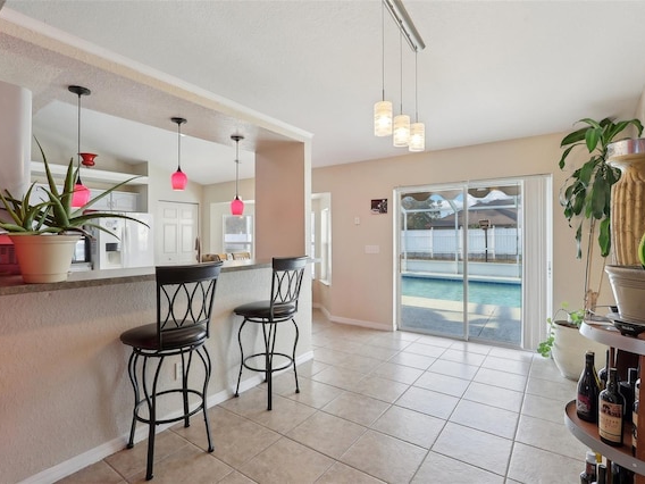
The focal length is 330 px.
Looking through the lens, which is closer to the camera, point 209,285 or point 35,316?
point 35,316

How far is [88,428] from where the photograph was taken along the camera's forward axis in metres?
1.86

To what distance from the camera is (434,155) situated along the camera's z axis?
4272 mm

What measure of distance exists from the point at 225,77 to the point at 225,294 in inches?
65.0

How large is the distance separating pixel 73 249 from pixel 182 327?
697mm

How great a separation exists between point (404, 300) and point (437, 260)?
129 centimetres

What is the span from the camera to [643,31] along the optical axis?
1.89 metres

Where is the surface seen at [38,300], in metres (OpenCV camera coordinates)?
(-1.48, 0.30, 1.67)

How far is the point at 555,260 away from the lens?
11.7 ft

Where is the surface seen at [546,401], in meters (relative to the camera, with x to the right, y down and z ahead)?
(1.76, 1.25, 2.63)

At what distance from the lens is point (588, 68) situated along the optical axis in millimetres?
2291

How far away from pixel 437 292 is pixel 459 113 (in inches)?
209

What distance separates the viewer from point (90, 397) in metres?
1.87

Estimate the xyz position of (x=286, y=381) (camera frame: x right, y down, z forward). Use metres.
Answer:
(-0.33, 1.27, 2.99)

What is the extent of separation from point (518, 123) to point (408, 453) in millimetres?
3096

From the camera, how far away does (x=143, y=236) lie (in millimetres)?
5977

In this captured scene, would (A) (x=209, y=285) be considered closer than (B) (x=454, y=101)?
Yes

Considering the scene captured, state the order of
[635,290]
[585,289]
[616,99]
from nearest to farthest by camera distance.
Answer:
[635,290] → [616,99] → [585,289]

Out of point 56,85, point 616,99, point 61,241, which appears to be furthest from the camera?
point 616,99

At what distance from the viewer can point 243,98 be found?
2.67 m

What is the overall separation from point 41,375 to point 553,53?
11.5ft

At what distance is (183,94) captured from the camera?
230 cm

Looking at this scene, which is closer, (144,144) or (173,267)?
(173,267)
